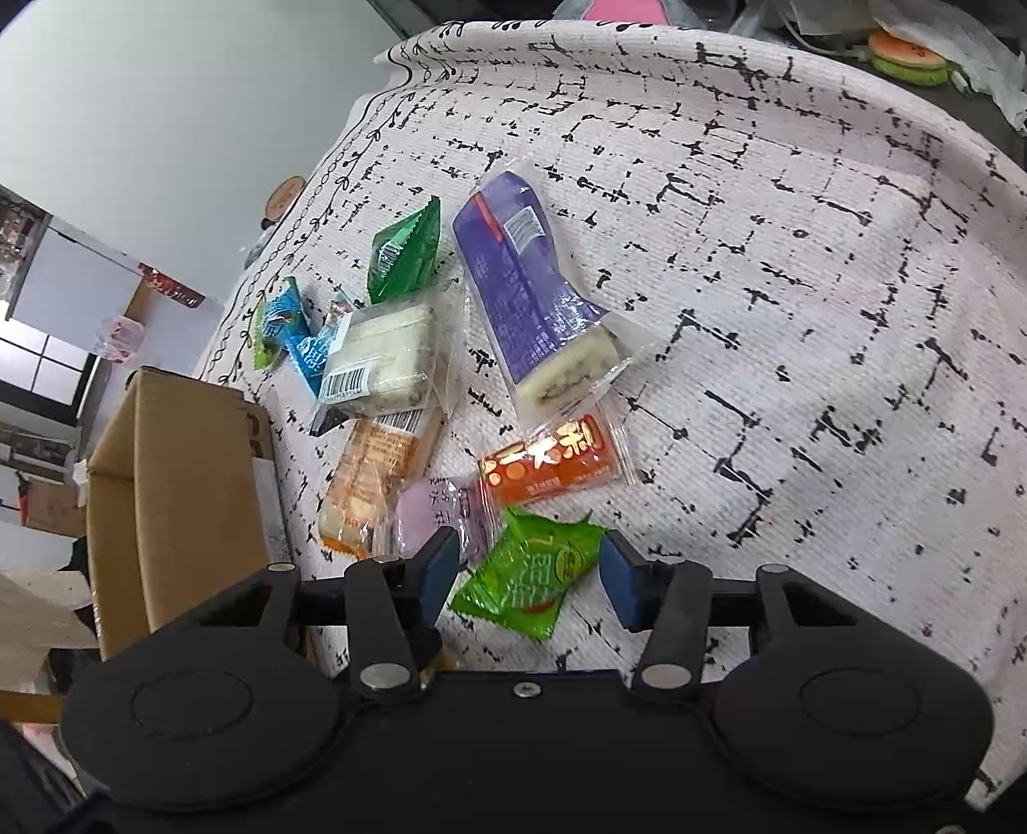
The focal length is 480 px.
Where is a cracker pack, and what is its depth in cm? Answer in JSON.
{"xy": [379, 475], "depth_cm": 20.3}
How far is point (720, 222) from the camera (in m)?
0.17
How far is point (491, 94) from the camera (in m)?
0.25
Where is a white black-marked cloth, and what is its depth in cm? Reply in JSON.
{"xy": [802, 320], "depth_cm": 14.9}
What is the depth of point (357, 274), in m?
0.26
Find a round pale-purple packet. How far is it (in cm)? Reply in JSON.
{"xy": [436, 513], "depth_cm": 18.1}
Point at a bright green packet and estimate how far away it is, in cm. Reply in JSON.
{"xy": [532, 577], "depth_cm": 16.2}
